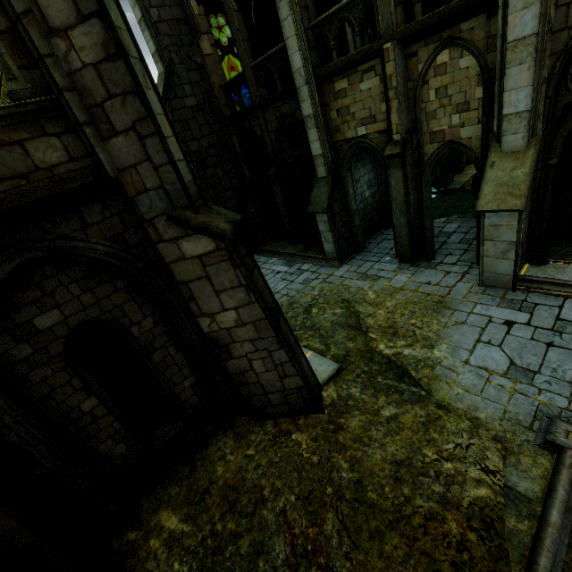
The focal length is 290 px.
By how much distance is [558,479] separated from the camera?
4.13 metres

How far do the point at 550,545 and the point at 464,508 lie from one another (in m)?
0.94

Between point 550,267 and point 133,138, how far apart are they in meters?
10.0

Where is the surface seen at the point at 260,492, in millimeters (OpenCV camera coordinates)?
(-437, 3549, 4906)

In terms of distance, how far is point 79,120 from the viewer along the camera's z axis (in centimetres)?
341

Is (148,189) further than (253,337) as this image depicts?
No

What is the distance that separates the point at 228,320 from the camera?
489 centimetres

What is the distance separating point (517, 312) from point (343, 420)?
5.24 meters

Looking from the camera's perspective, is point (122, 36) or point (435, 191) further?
point (435, 191)

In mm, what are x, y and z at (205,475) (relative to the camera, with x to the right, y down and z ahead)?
(-1549, 3620, 5477)

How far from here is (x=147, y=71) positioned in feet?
11.9

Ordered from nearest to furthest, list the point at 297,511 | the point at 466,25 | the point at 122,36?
the point at 122,36
the point at 297,511
the point at 466,25

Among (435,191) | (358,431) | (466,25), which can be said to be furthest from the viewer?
(435,191)

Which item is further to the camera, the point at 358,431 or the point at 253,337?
the point at 358,431

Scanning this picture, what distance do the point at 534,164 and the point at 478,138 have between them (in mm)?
1640

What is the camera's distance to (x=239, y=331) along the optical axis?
5000 mm

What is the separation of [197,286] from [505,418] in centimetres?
591

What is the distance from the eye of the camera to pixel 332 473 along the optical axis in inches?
193

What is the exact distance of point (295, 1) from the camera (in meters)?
8.56

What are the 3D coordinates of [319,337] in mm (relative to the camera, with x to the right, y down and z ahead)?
(983, 1508, 8391)

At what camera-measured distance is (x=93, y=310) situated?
446cm

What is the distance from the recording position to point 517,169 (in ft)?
21.6

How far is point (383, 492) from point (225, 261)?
4351 millimetres
